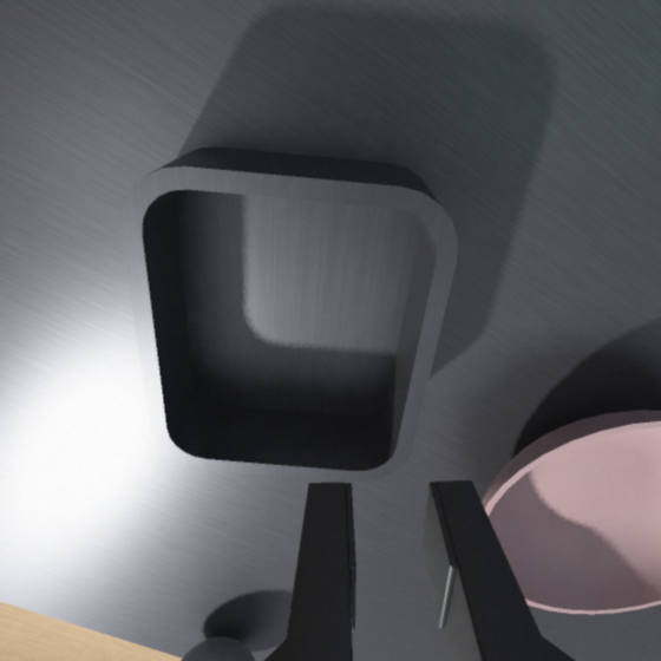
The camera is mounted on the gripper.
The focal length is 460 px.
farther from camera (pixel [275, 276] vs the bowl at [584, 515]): the bowl at [584, 515]
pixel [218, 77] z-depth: 0.141m
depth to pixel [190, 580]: 0.273m
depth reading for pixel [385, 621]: 0.290m
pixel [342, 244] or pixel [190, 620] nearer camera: pixel [342, 244]
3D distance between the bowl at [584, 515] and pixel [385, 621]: 0.144m
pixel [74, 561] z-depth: 0.267m
